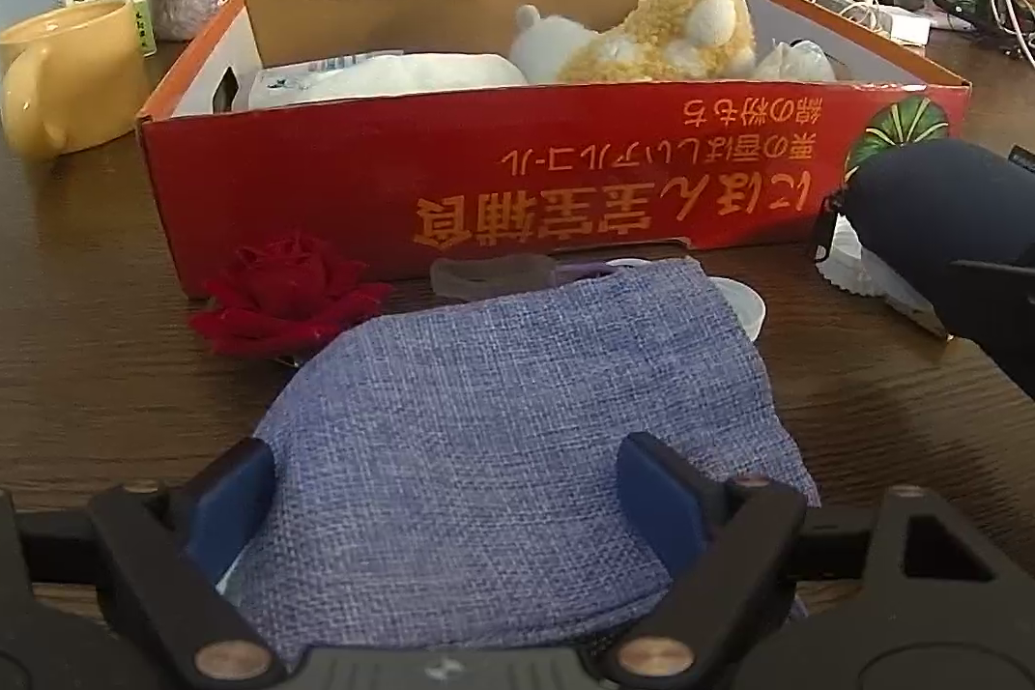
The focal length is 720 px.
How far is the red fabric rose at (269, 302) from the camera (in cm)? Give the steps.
Real size ≈ 5.5 cm
Edge pixels: (190, 324), (364, 276)
Size in pixels = √((364 - 190)² + (324 - 276)²) = 180 px
Depth = focal length · real size / size in pixels = 720 · 5.5 / 180 = 22.0 cm
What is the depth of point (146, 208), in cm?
32.2
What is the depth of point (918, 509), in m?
0.079
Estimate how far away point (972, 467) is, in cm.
16.6
